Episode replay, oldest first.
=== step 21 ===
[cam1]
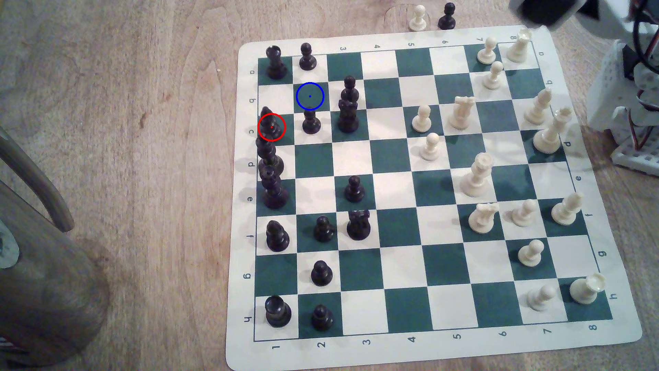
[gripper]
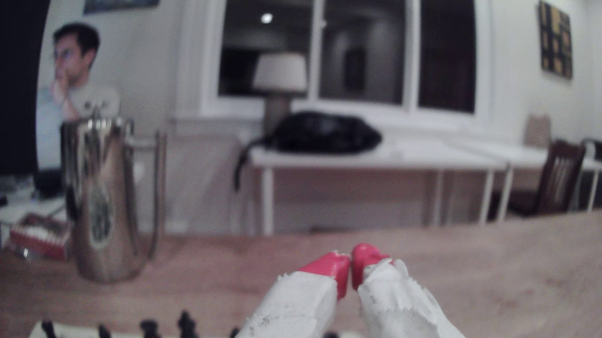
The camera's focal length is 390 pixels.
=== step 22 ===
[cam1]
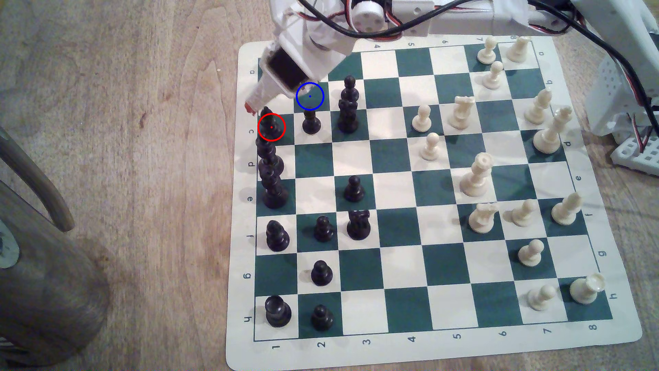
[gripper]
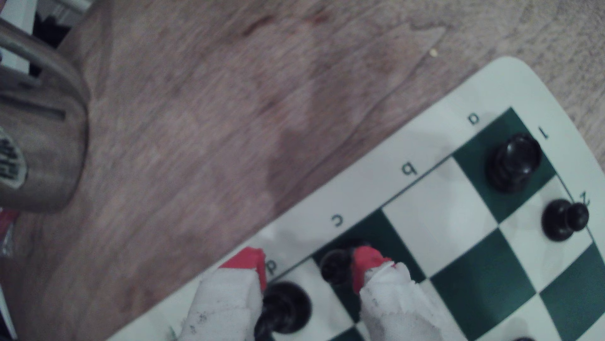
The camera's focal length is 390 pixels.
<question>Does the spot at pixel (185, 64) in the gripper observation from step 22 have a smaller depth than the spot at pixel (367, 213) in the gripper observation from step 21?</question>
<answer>yes</answer>
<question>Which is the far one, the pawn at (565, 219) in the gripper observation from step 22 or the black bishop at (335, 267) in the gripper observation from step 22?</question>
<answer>black bishop</answer>
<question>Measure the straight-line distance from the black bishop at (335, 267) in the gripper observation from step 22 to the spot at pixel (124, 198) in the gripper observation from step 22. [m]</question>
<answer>0.144</answer>
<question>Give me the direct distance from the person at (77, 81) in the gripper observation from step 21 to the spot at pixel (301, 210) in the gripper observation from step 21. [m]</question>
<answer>1.270</answer>
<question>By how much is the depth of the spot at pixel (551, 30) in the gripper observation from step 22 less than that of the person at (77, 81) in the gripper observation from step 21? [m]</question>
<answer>1.067</answer>
